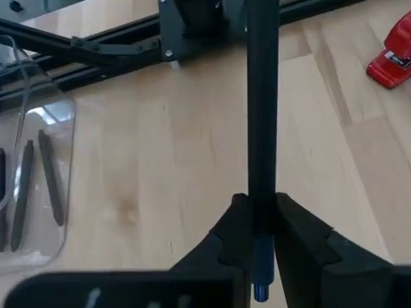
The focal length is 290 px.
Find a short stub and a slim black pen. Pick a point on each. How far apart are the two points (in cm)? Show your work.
Short stub: at (260, 288), depth: about 11.2 cm
Slim black pen: at (260, 106), depth: about 9.7 cm
Gap across the image: about 6.8 cm
Depth gap = 11.2 - 9.7 = 1.5 cm
Straight-line distance = sqrt(gap across the image^2 + depth gap^2) = sqrt(6.8^2 + 1.5^2) = 7.0 cm
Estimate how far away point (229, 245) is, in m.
0.067
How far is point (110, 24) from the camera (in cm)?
45.8
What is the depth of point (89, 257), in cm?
31.4
